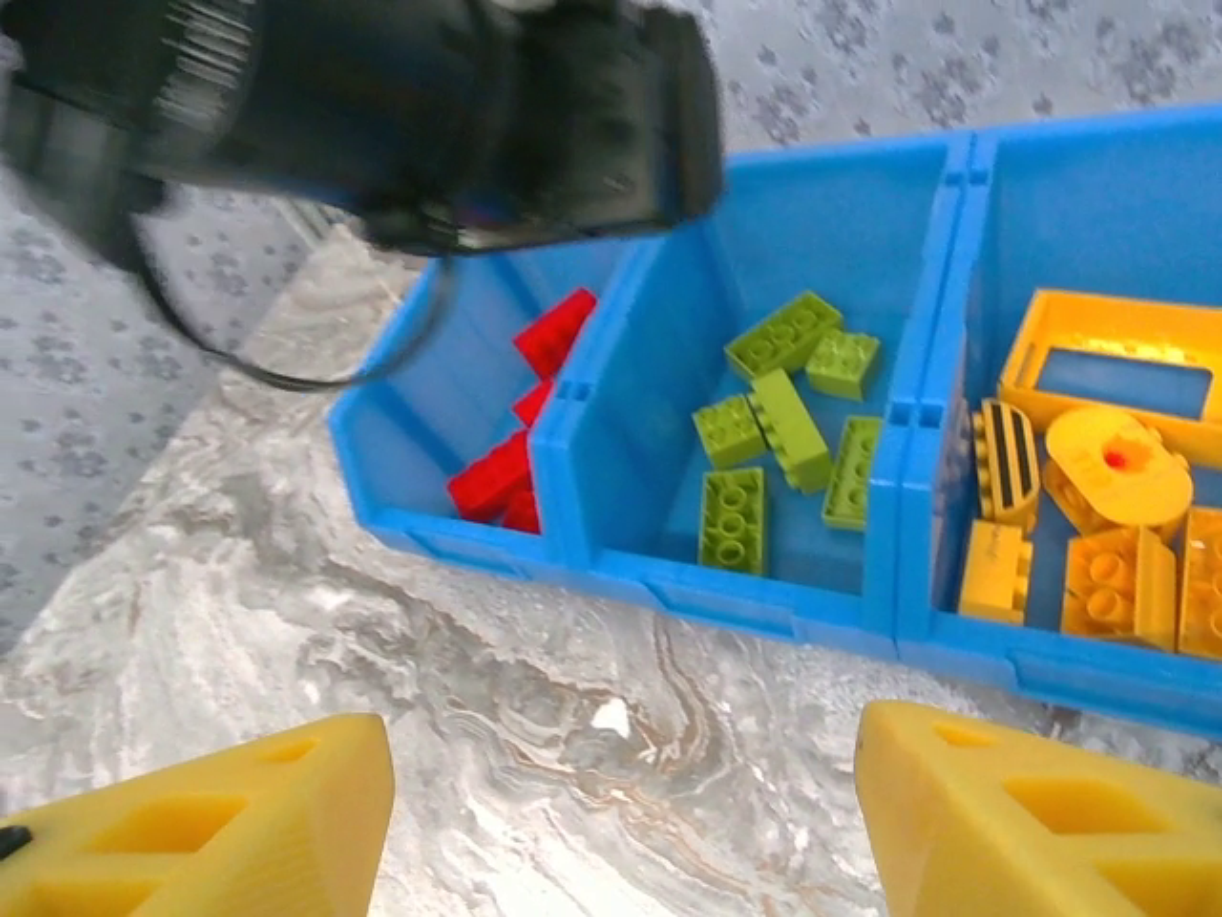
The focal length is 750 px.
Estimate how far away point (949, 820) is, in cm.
6.9
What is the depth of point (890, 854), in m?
0.084
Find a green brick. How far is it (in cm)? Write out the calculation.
Position in the image: (783, 342)
Edges: (738, 373), (833, 309)
Apparent size = sqrt((833 - 738)**2 + (373 - 309)**2) = 115 px
True size ~ 6.8 cm
Distance from the camera = focal length * true size / apparent size = 750 * 6.8 / 115 = 44.3 cm
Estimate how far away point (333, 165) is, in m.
0.139
